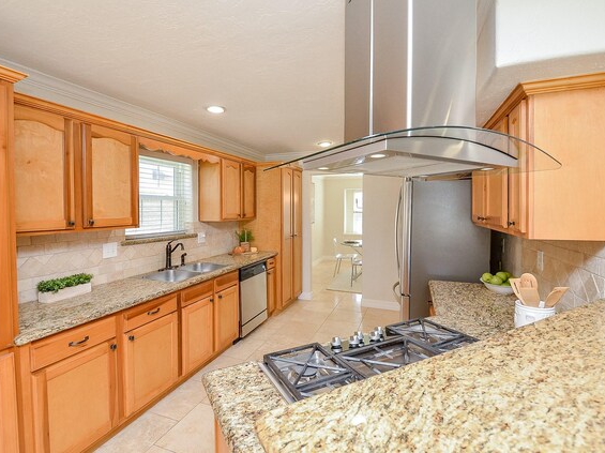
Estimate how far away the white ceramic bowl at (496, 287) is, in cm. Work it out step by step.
Opposite edges: (485, 287), (512, 290)
Actual span parallel to the image plane ≈ 19.3 cm
Span in pixels = sqrt((512 - 485)^2 + (290 - 287)^2) = 27 px
Focal length ≈ 310 px
Depth = focal length * actual span / span in pixels = 310 * 19.3 / 27 = 221.6 cm
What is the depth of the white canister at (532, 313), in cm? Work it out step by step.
Opposite edges: (513, 311), (555, 313)
Actual span parallel to the image plane ≈ 19.0 cm
Span in pixels = sqrt((555 - 513)^2 + (313 - 311)^2) = 42 px
Depth = focal length * actual span / span in pixels = 310 * 19.0 / 42 = 140.2 cm
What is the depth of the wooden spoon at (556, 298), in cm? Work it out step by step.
Opposite edges: (562, 286), (546, 307)
Actual span parallel to the image plane ≈ 12.2 cm
Span in pixels = sqrt((562 - 546)^2 + (307 - 286)^2) = 26 px
Depth = focal length * actual span / span in pixels = 310 * 12.2 / 26 = 145.5 cm
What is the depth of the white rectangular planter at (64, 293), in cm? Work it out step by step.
Opposite edges: (37, 298), (91, 288)
Actual span parallel to the image plane ≈ 37.3 cm
Span in pixels = sqrt((91 - 37)^2 + (298 - 288)^2) = 55 px
Depth = focal length * actual span / span in pixels = 310 * 37.3 / 55 = 210.2 cm
